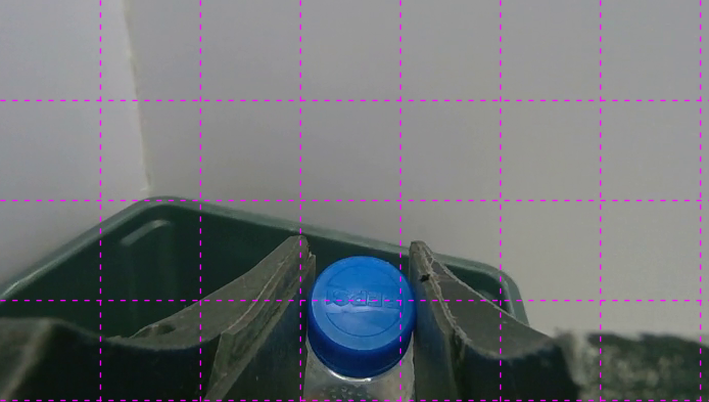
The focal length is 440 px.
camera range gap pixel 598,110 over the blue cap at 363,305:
16.7 centimeters
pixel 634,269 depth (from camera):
32.6 centimeters
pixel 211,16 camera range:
30.9 centimeters
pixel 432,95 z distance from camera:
29.9 centimeters
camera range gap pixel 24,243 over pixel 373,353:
17.6 centimeters
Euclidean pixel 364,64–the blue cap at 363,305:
22.2 centimeters
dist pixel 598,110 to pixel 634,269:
13.4 centimeters
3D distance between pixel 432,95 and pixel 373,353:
22.8 centimeters
